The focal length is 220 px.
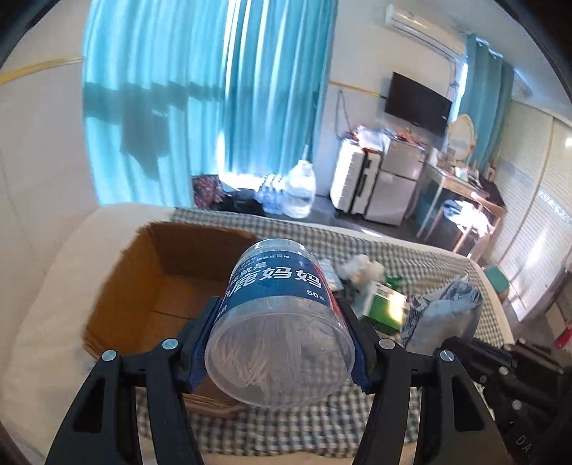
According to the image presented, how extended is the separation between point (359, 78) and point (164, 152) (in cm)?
173.0

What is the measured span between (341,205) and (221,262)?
1.639 m

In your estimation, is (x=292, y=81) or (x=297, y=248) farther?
(x=292, y=81)

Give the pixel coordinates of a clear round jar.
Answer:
(282, 322)

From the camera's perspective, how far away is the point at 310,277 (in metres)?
0.097

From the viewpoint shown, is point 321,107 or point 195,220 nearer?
point 195,220

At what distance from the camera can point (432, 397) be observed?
0.048m

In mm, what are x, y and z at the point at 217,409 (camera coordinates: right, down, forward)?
(-64, 174, 178)

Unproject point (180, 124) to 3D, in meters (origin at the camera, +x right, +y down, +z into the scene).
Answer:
(-0.586, -0.726, 1.092)

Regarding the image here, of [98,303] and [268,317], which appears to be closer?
[268,317]

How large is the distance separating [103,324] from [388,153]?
76.02 inches

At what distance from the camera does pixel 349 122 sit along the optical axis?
173.2cm

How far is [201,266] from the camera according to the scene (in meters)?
0.423

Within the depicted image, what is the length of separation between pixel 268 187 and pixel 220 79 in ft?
3.635

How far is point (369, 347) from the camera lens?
0.071 metres

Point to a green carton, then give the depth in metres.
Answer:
[386,308], 0.362 metres

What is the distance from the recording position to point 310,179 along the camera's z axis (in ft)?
5.367

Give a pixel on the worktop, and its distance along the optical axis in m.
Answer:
[411, 250], 0.583 m

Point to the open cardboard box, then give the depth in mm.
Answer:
[157, 286], 405 mm

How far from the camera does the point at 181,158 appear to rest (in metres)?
1.226

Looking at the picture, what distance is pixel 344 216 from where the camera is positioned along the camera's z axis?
1.918m
